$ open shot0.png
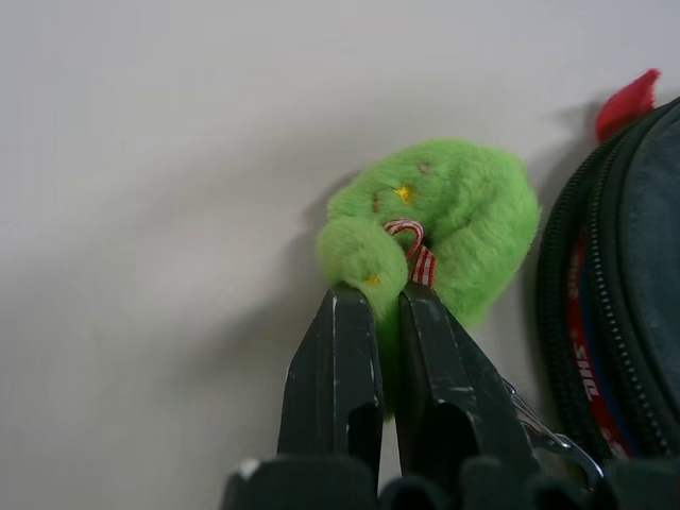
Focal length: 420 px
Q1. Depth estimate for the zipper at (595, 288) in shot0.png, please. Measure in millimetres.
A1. 105 mm

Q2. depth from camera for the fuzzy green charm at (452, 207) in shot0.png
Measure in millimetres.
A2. 104 mm

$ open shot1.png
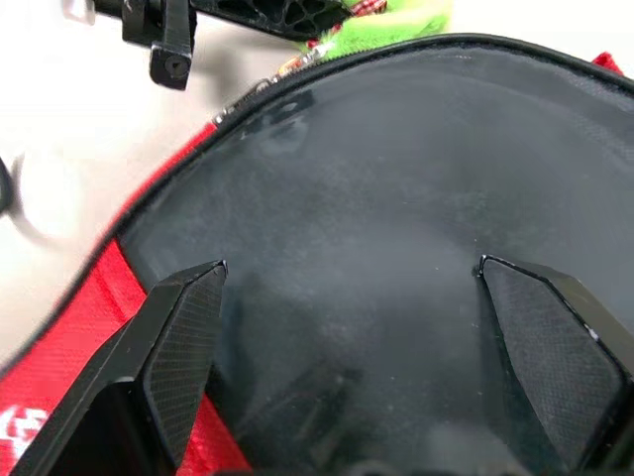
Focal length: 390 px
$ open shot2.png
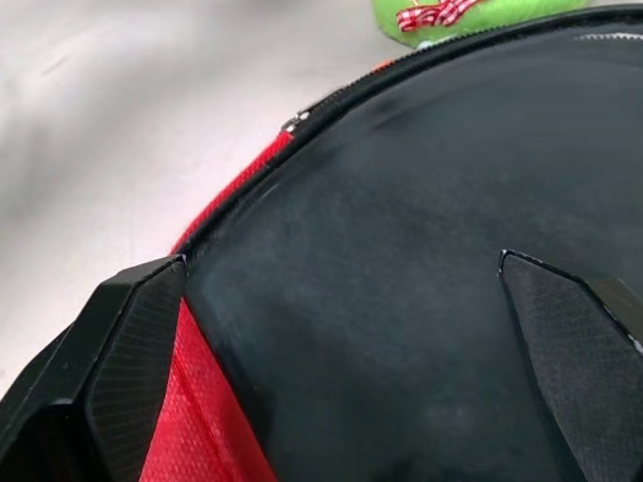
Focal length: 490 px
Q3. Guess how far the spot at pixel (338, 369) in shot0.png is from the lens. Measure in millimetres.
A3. 64 mm

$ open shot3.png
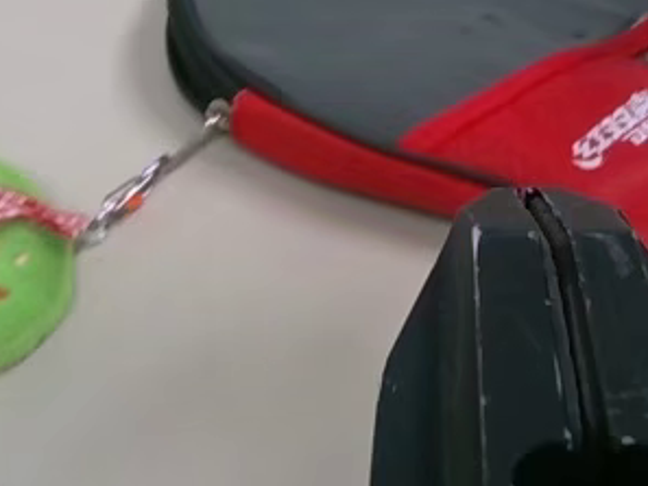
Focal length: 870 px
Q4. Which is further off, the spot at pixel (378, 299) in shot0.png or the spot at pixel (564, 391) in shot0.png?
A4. the spot at pixel (564, 391) in shot0.png

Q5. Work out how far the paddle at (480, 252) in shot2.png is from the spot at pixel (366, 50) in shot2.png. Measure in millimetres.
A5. 125 mm

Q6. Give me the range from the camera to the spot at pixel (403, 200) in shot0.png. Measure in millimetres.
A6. 106 mm

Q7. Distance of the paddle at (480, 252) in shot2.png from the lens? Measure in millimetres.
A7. 114 mm

